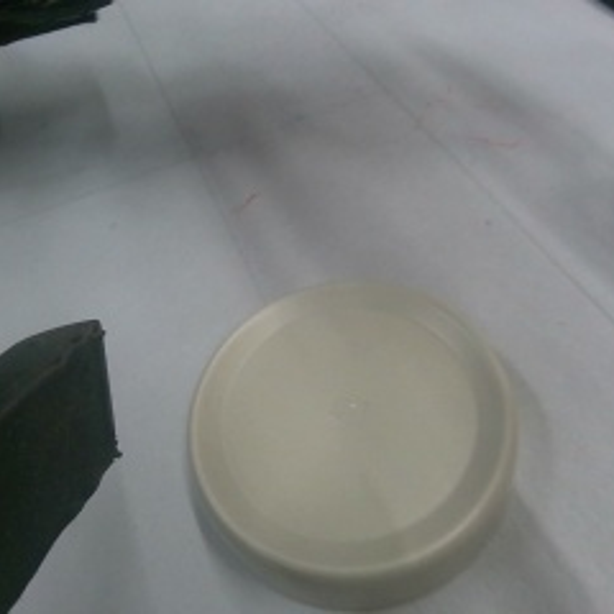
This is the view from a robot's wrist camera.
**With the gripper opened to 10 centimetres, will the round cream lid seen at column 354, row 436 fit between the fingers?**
Yes.

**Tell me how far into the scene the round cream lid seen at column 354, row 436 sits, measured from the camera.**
13.4 centimetres.

